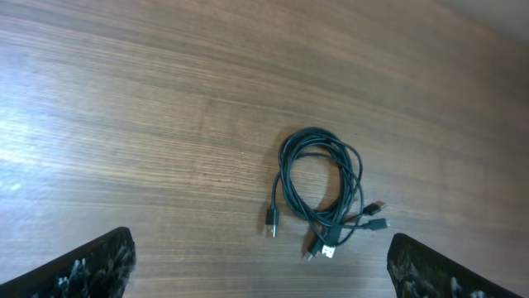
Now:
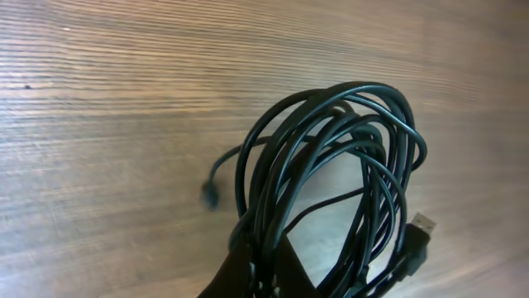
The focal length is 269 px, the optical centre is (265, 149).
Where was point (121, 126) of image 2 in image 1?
[257, 207]
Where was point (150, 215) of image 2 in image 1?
[261, 268]
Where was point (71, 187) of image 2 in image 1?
[225, 240]
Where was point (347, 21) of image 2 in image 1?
[387, 157]
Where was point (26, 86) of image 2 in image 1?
[219, 180]
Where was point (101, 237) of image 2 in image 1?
[232, 277]
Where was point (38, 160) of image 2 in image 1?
[214, 221]
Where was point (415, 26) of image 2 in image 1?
[432, 162]
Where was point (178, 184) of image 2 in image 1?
[280, 249]
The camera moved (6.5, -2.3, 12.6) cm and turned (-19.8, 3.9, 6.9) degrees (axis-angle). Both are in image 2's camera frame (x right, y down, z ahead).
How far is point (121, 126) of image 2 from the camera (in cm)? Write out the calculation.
Same point in image 1: (257, 207)
Lens distortion: small
Corrected for the turn = (257, 207) rotated by (19.8, -3.9, -6.9) degrees = (240, 115)
Parallax in x = 240 - 121 = 119 px
Pixels from centre = 240 - 265 = -25 px
Depth = (focal length * move right - pixels from centre * move ahead) / parallax = (269 * 6.5 - (-25) * 12.6) / 119 = (1748.5 - (-315)) / 119 = 2063.5 / 119 = 17.3 cm
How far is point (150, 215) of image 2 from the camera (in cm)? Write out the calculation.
Same point in image 1: (261, 268)
Lens distortion: small
Corrected for the turn = (261, 268) rotated by (19.8, -3.9, -6.9) degrees = (251, 169)
Parallax in x = 251 - 150 = 101 px
Pixels from centre = 251 - 265 = -14 px
Depth = (focal length * move right - pixels from centre * move ahead) / parallax = (269 * 6.5 - (-14) * 12.6) / 101 = (1748.5 - (-176.4)) / 101 = 1924.9 / 101 = 19.1 cm
